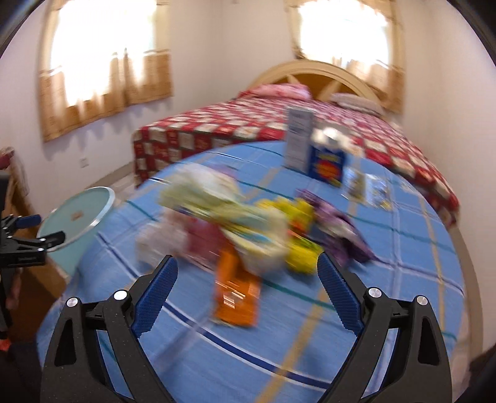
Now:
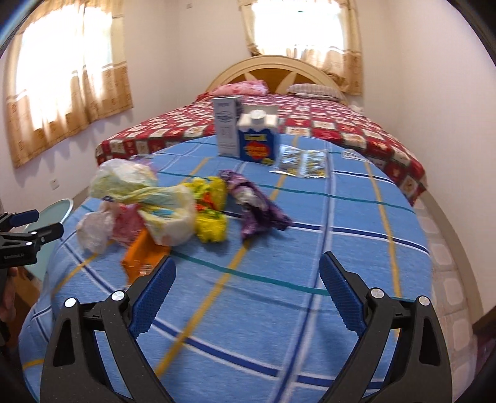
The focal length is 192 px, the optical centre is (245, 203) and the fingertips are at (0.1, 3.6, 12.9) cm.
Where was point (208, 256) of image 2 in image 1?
[297, 286]
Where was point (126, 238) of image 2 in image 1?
[201, 257]
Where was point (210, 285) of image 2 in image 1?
[303, 317]
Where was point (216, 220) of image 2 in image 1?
[310, 251]
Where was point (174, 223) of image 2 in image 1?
[274, 253]
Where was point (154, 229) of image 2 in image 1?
[250, 258]
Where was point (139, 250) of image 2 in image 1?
[228, 278]
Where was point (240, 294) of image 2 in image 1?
[333, 328]
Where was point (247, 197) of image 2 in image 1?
[344, 231]
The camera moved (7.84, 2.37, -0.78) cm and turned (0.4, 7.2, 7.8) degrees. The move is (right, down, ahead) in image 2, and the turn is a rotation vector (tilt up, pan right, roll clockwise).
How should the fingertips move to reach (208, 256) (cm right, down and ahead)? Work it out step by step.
Same point in image 1: (297, 286)
Lens distortion: too large to triangulate
Depth by eye ≈ 18.7 cm
Right of the camera ≈ -3.7 cm
Down from the camera ≈ 5.4 cm
Offset = (right, down, depth) − fingertips = (-3.7, 5.4, 18.7) − (0.1, 3.6, 12.9) = (-3.8, 1.8, 5.8) cm
Between the fingers? no
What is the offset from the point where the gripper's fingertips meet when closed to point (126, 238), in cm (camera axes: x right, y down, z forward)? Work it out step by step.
Same point in image 1: (201, 257)
Lens distortion: too large to triangulate
Depth by eye ≈ 19.7 cm
Right of the camera ≈ -14.4 cm
Down from the camera ≈ 4.2 cm
Offset = (right, down, depth) − fingertips = (-14.4, 4.2, 19.7) − (0.1, 3.6, 12.9) = (-14.5, 0.6, 6.8) cm
Between the fingers? no
